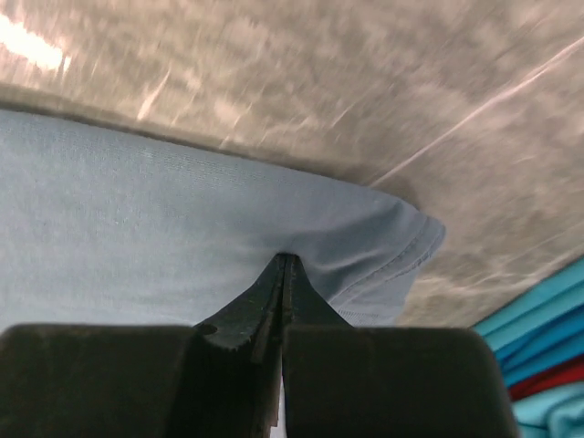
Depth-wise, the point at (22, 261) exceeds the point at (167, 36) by 0.032 metres.
